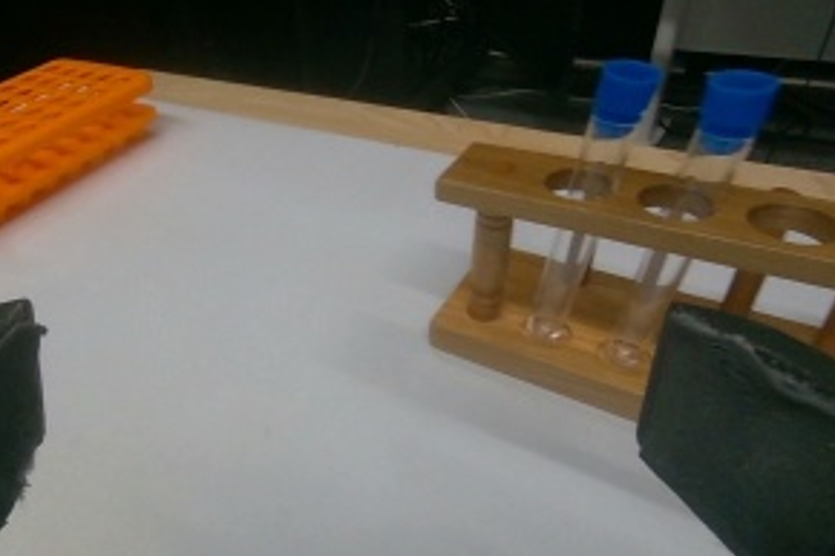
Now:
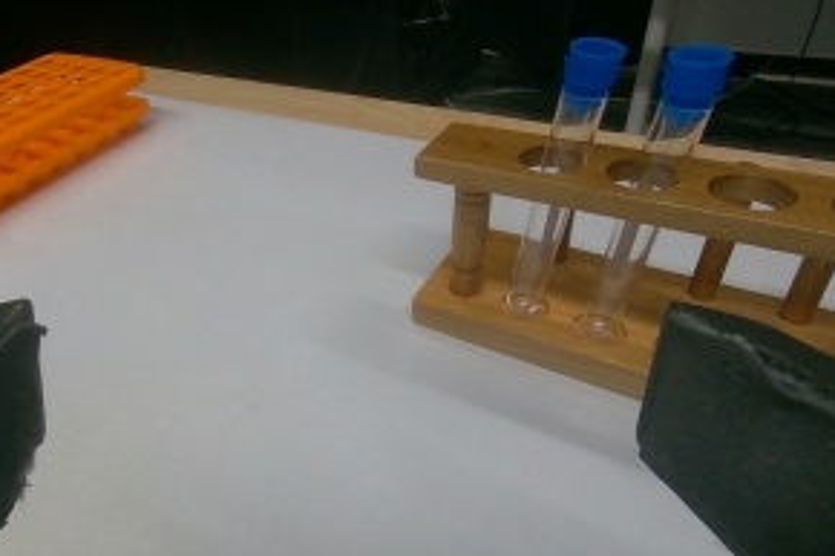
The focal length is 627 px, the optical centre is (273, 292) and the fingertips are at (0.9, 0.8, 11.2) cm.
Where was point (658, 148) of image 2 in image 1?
[693, 174]
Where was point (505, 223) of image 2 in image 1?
[528, 244]
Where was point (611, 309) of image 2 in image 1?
[639, 337]
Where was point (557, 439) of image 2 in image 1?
[580, 472]
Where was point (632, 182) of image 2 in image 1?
[663, 210]
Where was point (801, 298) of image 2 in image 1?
out of view
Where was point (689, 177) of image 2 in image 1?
[727, 206]
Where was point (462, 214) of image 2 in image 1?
[483, 237]
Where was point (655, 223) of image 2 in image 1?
[689, 254]
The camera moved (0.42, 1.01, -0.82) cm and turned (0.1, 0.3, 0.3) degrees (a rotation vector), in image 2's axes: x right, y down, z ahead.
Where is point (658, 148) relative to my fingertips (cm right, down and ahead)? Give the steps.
In image 1: (693, 174)
Lens distortion: small
Corrected for the turn = (693, 174) rotated by (-0.1, -0.3, -0.3) degrees = (688, 173)
Shift in x = 688 − 658 = 30 px
Pixels from centre = 688 − 273 = 415 px
Depth = (focal length × move right − pixels from centre × move ahead) / shift = (627 × 0.42 − 415 × (-0.82)) / 30 = (263.34 − (-340.3)) / 30 = 603.64 / 30 = 20.1 cm
Right of the camera ≈ 12.5 cm
Down from the camera ≈ -4.7 cm
Offset = (right, down, depth) − fingertips = (12.5, -4.7, 20.1) − (0.9, 0.8, 11.2) = (11.6, -5.5, 8.9) cm
Would closing now pinch that exact spot? no
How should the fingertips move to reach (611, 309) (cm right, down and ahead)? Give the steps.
In image 1: (639, 337)
Lens distortion: small
Corrected for the turn = (639, 337) rotated by (-0.1, -0.3, -0.3) degrees = (635, 336)
Shift in y = 336 − 309 = 27 px
Pixels from centre = 336 − 292 = 44 px
Depth = (focal length × move down − pixels from centre × move ahead) / shift = (627 × 1.01 − 44 × (-0.82)) / 27 = (633.27 − (-36.08)) / 27 = 669.35 / 27 = 24.8 cm
Right of the camera = (x − centre x) × depth / focal length = (611 − 273) × 24.8 / 627 = 13.4 cm
Down from the camera = (y − centre y) × depth / focal length = (309 − 292) × 24.8 / 627 = 0.7 cm
Offset = (right, down, depth) − fingertips = (13.4, 0.7, 24.8) − (0.9, 0.8, 11.2) = (12.5, -0.1, 13.6) cm
Would closing now pinch that exact spot? no
